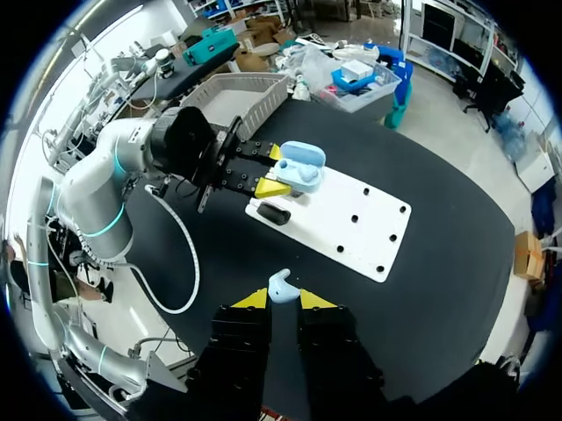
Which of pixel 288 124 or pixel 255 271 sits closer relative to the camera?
pixel 255 271

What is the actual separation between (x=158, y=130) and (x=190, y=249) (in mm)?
305

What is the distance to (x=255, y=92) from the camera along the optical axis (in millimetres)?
519

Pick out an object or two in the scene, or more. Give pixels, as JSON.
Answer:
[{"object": "small glossy pale-blue earbud", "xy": [278, 286]}]

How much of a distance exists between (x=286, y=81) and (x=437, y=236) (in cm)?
53.6

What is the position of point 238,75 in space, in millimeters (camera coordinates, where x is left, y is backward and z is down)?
(158, -475, -492)

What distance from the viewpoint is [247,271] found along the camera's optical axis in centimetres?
34.0

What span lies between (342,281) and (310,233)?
4.03 inches

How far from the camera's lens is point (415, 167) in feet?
1.078

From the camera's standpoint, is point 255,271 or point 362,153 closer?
point 255,271

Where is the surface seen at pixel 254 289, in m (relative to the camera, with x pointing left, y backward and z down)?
(0.058, -0.327, 0.131)

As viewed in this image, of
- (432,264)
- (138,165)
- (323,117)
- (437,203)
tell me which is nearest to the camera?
(138,165)

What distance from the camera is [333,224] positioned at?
32.5cm

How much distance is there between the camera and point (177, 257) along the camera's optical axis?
384mm

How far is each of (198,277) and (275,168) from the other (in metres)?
0.294

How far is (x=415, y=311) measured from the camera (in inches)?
9.79

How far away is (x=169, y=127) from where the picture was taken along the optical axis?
0.438ft

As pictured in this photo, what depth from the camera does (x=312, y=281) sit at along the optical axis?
311 mm
